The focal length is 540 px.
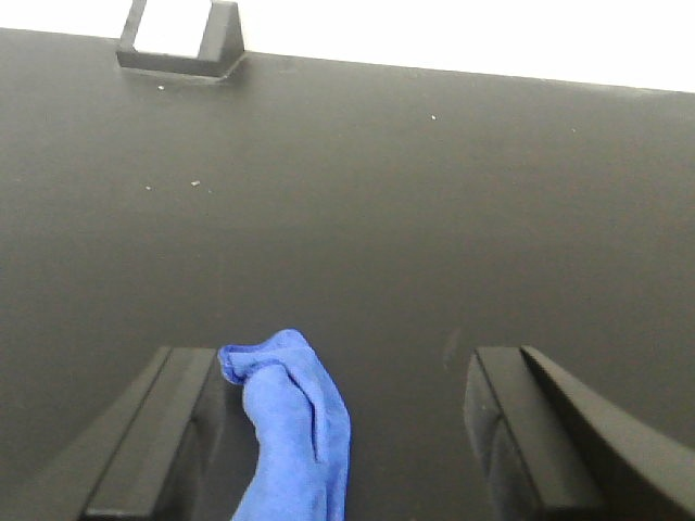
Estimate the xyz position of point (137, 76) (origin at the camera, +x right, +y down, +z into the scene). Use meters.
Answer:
(-0.271, -0.215, 0.709)

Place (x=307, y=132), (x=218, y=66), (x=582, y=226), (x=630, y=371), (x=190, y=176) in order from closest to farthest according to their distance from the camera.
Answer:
1. (x=630, y=371)
2. (x=582, y=226)
3. (x=190, y=176)
4. (x=307, y=132)
5. (x=218, y=66)

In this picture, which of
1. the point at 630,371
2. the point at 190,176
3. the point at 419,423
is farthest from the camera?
the point at 190,176

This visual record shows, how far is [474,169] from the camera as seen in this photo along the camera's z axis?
57.0 centimetres

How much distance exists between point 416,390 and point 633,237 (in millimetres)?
267

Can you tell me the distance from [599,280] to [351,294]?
209mm

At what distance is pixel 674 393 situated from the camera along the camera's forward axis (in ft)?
1.242

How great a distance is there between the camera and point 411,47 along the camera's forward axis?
722 millimetres

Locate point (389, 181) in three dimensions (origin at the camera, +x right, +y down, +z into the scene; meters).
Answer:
(0.044, -0.062, 0.552)

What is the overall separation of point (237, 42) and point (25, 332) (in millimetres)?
482

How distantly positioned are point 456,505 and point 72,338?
11.64 inches

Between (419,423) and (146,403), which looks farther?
(419,423)

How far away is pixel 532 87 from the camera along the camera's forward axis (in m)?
0.702

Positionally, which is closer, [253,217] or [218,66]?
[253,217]

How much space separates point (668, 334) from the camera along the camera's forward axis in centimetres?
41.6

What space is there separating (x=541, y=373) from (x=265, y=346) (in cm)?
30.7

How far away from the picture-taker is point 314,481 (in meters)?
0.286

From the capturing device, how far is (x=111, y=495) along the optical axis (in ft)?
0.233

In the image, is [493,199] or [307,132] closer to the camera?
[493,199]

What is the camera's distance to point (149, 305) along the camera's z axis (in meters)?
0.432

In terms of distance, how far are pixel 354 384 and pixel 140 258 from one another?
22.2 centimetres

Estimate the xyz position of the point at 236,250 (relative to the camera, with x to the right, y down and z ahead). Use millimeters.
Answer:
(-97, 7, 478)

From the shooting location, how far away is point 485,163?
0.579 metres
